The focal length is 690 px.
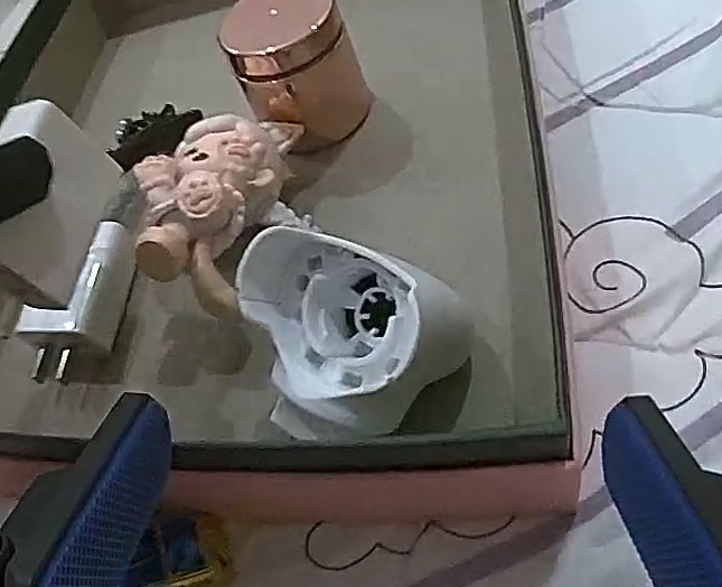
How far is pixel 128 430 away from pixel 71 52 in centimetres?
29.9

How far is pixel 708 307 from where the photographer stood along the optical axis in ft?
0.631

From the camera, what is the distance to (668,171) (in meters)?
0.221

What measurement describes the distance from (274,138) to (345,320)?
3.15 inches

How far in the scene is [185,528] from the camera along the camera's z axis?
0.631 ft

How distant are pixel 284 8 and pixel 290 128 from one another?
4.5 centimetres

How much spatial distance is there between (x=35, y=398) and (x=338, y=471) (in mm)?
152

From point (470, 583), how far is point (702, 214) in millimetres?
137

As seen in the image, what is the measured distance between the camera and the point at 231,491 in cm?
17.2

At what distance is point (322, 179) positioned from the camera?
26.0 centimetres

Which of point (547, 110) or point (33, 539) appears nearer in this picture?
point (33, 539)

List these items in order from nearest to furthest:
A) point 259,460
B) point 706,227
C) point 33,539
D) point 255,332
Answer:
point 33,539 < point 259,460 < point 706,227 < point 255,332

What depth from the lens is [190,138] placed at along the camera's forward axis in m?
0.237

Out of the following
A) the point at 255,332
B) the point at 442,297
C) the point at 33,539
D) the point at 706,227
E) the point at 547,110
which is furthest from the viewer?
the point at 547,110

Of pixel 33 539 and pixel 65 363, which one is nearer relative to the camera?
pixel 33 539

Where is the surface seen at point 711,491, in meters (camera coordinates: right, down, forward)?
(0.048, 0.028, 0.084)

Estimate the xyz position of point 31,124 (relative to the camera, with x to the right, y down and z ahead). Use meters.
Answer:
(-0.096, -0.047, 0.181)

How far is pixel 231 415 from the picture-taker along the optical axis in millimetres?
219

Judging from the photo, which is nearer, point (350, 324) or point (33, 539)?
point (33, 539)

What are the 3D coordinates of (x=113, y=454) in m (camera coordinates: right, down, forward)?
(-0.037, 0.025, 0.098)

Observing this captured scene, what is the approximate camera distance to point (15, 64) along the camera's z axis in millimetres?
293

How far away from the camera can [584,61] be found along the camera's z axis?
0.260 meters

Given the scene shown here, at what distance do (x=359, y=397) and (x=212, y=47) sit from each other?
0.229 m
